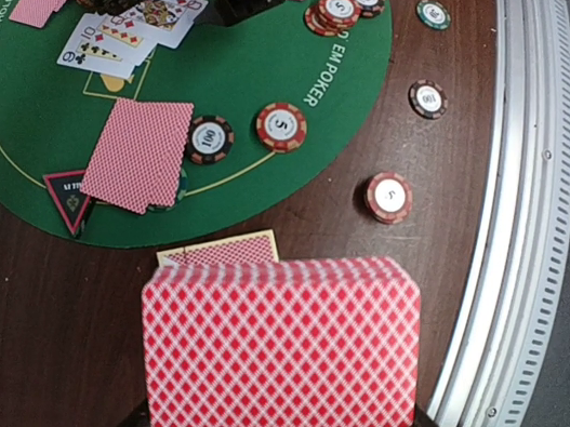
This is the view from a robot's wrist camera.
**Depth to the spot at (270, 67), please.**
307 millimeters

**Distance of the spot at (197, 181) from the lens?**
290 millimeters

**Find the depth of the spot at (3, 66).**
286 millimeters

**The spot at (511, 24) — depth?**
343 millimeters

